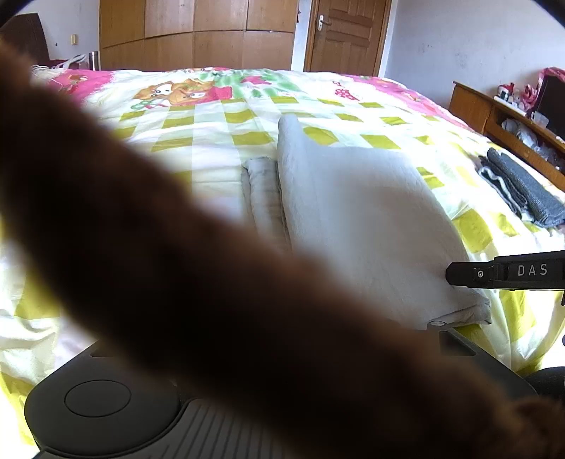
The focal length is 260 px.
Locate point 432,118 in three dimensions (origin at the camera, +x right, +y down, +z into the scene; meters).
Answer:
(0.445, -0.378, 0.634)

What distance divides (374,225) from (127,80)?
1104 mm

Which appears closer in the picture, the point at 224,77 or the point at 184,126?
the point at 184,126

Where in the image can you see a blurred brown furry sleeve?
[212, 300]

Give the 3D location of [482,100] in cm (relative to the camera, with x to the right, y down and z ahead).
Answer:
(115.8, -84.3, 104.2)

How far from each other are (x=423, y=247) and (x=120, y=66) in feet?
8.284

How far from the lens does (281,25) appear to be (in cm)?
164.6

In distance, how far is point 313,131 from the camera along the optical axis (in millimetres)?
390

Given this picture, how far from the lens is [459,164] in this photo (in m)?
0.380

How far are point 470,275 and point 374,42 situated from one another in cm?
333.5

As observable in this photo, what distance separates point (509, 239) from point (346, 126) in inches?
13.08

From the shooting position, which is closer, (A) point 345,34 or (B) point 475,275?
(B) point 475,275

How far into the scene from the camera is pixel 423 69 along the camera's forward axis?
195.2 centimetres

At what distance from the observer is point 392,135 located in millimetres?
435

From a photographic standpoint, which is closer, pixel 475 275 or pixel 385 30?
pixel 475 275

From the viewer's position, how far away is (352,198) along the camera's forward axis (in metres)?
0.213

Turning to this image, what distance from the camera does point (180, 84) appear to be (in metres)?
0.649

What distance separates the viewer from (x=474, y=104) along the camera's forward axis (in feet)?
3.634
